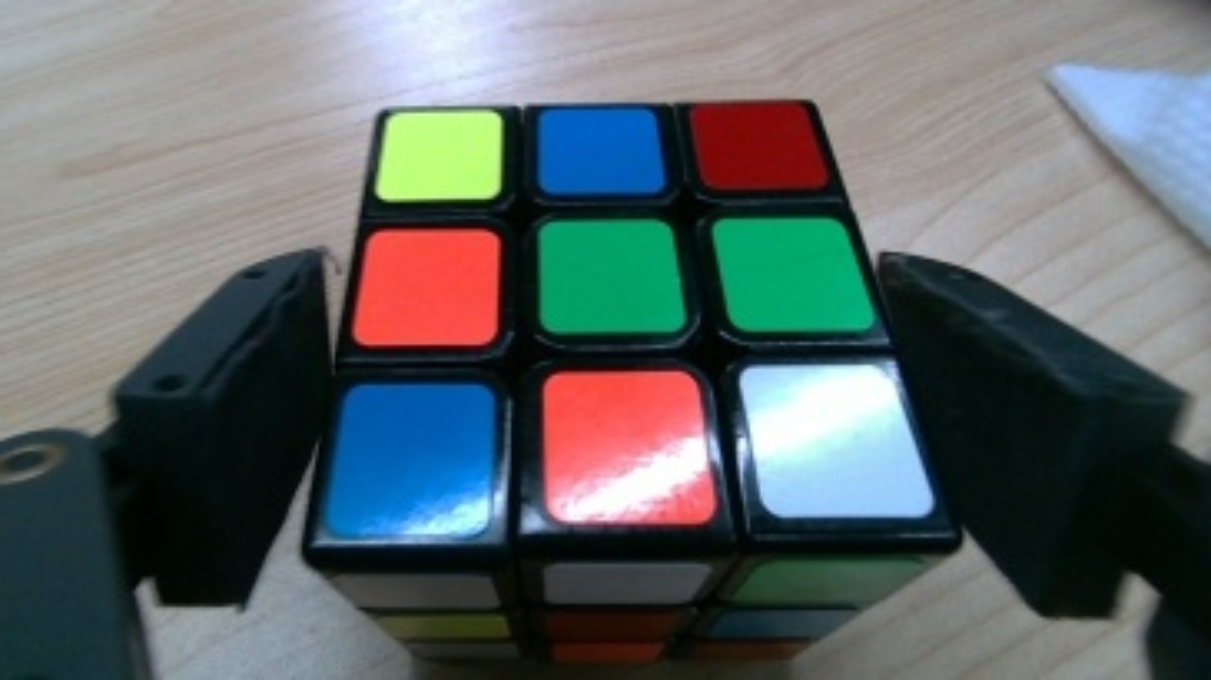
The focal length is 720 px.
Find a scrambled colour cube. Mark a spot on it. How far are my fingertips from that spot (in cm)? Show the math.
Where the fingertips would meet: at (587, 294), depth ~ 11.2 cm
Scrambled colour cube: at (618, 333), depth ~ 6.5 cm
Forward = object depth - fingertip depth = 6.5 - 11.2 = -4.7 cm
Right of the fingertips ~ -0.1 cm
Down from the fingertips ~ 0.3 cm
Straight-line distance = sqrt(forward**2 + right**2 + down**2) = sqrt((-4.7)**2 + (-0.1)**2 + 0.3**2) = 4.7 cm
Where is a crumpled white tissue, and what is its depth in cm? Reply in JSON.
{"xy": [1146, 134], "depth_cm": 15.8}
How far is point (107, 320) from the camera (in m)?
0.144
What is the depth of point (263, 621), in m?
0.110
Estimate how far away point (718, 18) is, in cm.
19.2
